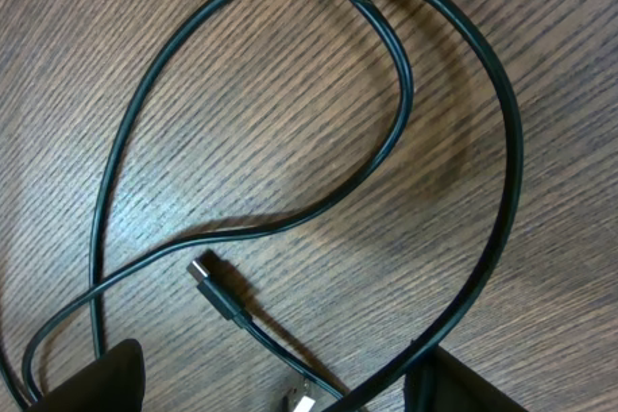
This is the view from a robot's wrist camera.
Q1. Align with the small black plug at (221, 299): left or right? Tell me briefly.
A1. That's left.

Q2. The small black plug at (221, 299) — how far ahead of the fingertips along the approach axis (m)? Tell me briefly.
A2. That'd be 0.05 m.

